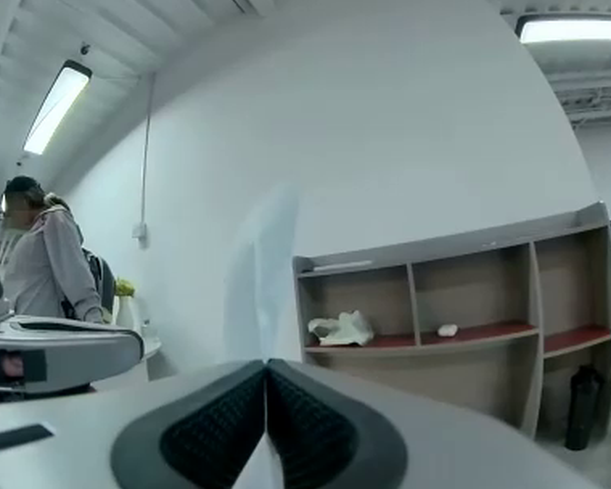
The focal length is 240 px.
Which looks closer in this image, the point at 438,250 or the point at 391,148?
the point at 438,250

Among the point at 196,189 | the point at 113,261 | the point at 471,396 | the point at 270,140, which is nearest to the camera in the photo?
the point at 471,396

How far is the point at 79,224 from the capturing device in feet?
5.698

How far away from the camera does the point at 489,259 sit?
2.061 feet

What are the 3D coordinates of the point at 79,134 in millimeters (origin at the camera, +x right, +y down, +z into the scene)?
(-2276, -1153, 1732)

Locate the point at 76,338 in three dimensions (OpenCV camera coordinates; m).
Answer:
(-0.131, 0.056, 0.099)

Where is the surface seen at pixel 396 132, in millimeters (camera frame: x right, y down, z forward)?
(313, -374, 769)

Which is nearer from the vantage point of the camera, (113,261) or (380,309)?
(380,309)

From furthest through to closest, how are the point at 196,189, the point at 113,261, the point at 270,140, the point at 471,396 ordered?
1. the point at 113,261
2. the point at 196,189
3. the point at 270,140
4. the point at 471,396

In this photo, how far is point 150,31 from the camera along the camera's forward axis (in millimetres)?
1106

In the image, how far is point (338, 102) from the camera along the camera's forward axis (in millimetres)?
859

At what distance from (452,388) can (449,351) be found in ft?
0.389

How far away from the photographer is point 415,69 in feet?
2.463

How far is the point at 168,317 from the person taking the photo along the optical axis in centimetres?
111.3

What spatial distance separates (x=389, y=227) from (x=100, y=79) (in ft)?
7.544

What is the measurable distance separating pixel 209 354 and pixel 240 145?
962 millimetres

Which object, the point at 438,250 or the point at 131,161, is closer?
the point at 438,250

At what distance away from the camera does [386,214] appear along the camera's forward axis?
2.503 ft

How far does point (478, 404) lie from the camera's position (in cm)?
58.4

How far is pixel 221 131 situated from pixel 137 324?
3.914 feet

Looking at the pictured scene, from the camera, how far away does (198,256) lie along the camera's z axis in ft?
3.475

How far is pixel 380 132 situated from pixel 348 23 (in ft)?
1.989

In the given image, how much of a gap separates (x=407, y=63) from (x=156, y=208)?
140.1 cm
